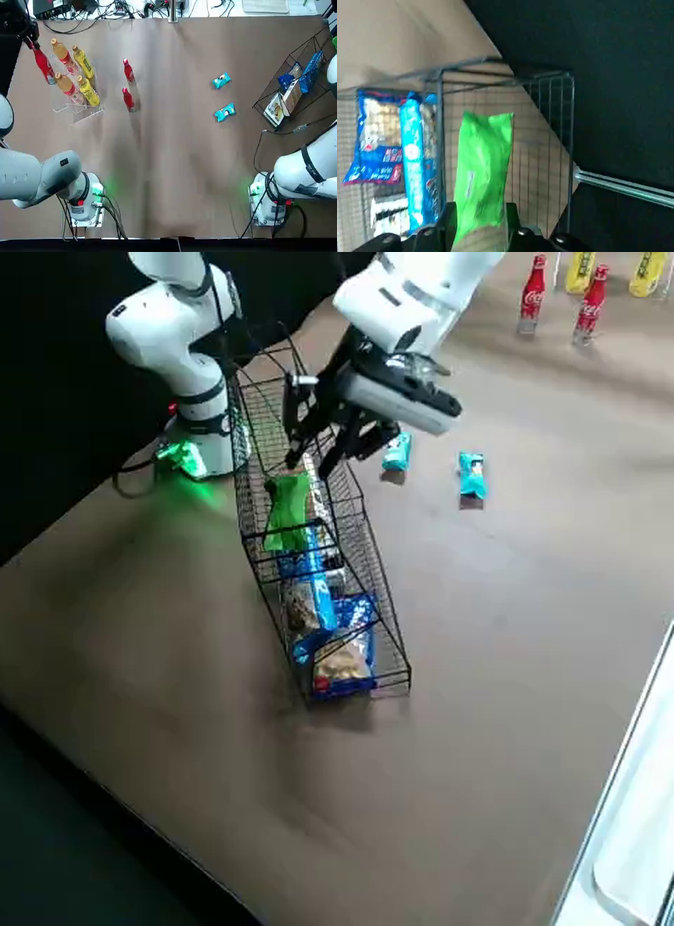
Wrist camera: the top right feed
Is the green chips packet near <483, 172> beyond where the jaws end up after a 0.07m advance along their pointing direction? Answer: No.
